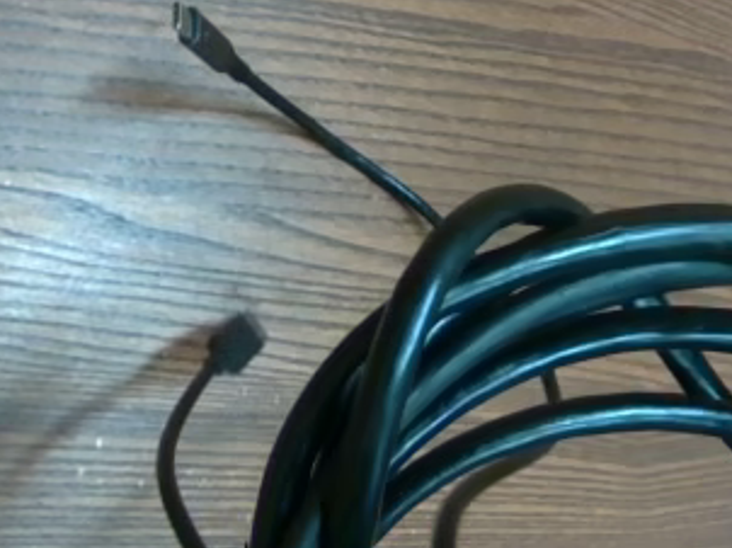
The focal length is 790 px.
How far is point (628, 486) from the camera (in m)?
0.366
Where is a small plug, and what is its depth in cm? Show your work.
Pixel: (236, 340)
Opposite edges: (213, 365), (258, 321)
Size in pixels = √((258 - 213)² + (365 - 321)²) = 63 px
True size ≈ 2.3 cm
Distance from the camera = focal length × true size / size in pixels = 790 × 2.3 / 63 = 28.8 cm
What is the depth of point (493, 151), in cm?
33.7
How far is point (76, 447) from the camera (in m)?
0.254
